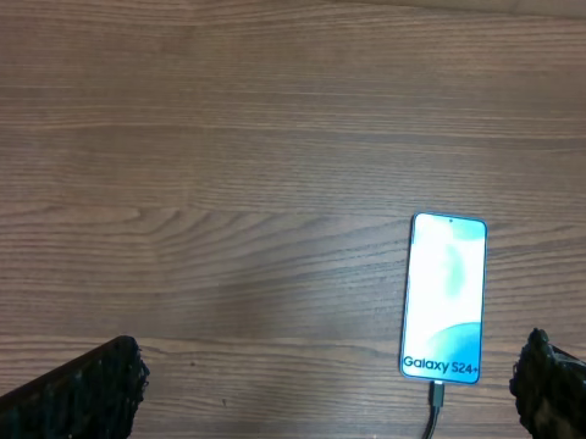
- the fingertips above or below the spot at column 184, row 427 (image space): above
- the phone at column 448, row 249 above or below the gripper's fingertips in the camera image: above
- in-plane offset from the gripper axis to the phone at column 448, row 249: right: 111 millimetres, down: 127 millimetres
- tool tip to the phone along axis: 270 millimetres
